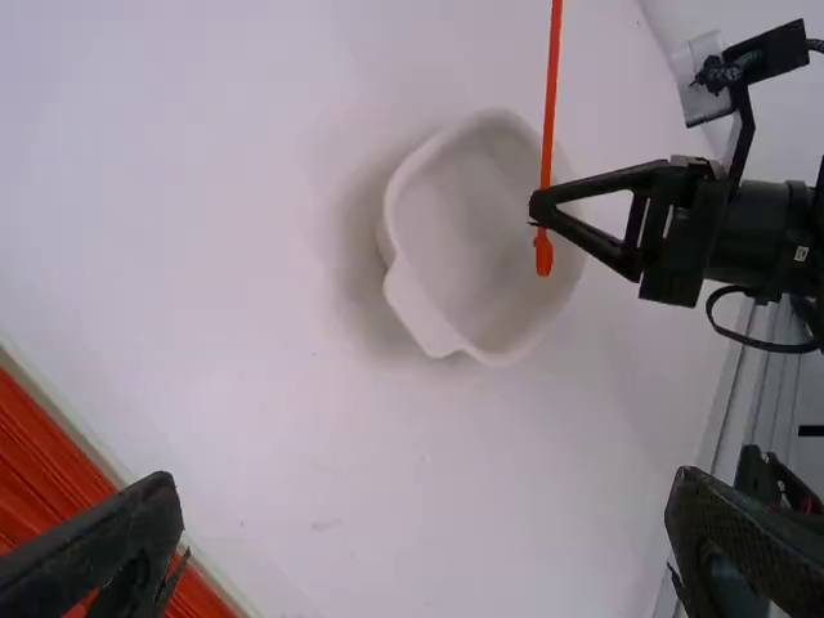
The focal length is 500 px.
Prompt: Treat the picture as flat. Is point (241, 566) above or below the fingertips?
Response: Point (241, 566) appears below the fingertips in the picture.

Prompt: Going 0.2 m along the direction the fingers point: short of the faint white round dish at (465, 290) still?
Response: yes

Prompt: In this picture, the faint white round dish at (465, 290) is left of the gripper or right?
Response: Right, no doubt.

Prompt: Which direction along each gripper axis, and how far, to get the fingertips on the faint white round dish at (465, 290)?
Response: It's 0.030 m to the right, 0.071 m down and 0.261 m forward in the gripper's frame.

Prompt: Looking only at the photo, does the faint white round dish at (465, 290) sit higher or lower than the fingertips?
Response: The faint white round dish at (465, 290) is higher in the photo.

